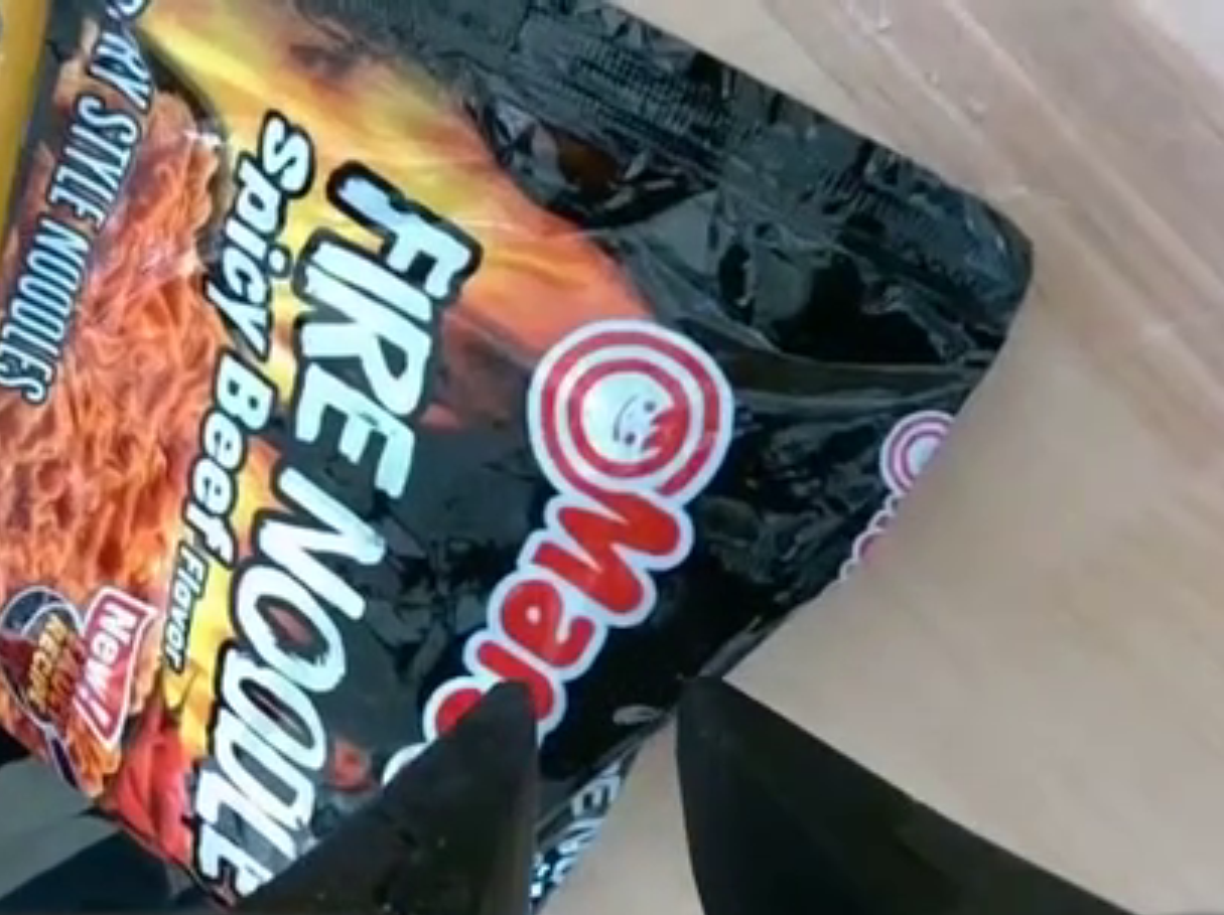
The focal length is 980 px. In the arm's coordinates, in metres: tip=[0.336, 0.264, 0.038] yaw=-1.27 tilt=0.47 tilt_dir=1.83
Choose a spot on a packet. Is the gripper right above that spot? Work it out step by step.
Packet: pixel (494, 333)
Going straight down, the gripper lands at: (620, 695)
Gap right in the image ≈ -0.019 m
Gap up in the image ≈ 0.039 m
Image right, in the arm's axes = (cos(yaw), sin(yaw)) = (cos(-1.27), sin(-1.27)) = (0.296, -0.955)
Image up, in the arm's axes = (-sin(yaw), cos(yaw)) = (0.955, 0.296)
Move = gap right * image right + gap up * image up = -0.019 * (0.296, -0.955) + 0.039 * (0.955, 0.296) = (0.032, 0.030) m
Target = tip + move = (0.336, 0.264) + (0.032, 0.030) = (0.368, 0.294) m
Distance to move = sqrt(0.032^2 + 0.030^2) = 0.044 m
Lined up (within 0.02 m)? 0.044 >= 0.02, so no
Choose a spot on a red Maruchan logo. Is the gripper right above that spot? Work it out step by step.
Red Maruchan logo: pixel (630, 397)
Going straight down, the gripper lands at: (620, 695)
Gap right in the image ≈ -0.002 m
Gap up in the image ≈ 0.033 m
Image right, in the arm's axes = (cos(yaw), sin(yaw)) = (cos(-1.27), sin(-1.27)) = (0.296, -0.955)
Image up, in the arm's axes = (-sin(yaw), cos(yaw)) = (0.955, 0.296)
Move = gap right * image right + gap up * image up = -0.002 * (0.296, -0.955) + 0.033 * (0.955, 0.296) = (0.031, 0.012) m
Target = tip + move = (0.336, 0.264) + (0.031, 0.012) = (0.367, 0.276) m
Distance to move = sqrt(0.031^2 + 0.012^2) = 0.033 m
Lined up (within 0.02 m)? 0.033 >= 0.02, so no
